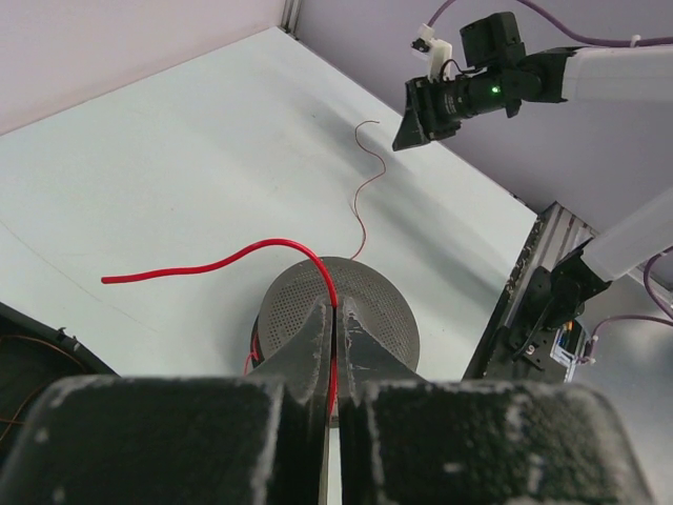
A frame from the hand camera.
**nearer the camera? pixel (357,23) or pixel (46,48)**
pixel (46,48)

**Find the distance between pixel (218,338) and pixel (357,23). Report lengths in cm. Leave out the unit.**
74.3

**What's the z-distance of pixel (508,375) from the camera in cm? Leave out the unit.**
60.4

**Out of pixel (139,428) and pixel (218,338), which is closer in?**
pixel (139,428)

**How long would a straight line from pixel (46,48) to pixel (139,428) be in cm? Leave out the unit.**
69.9

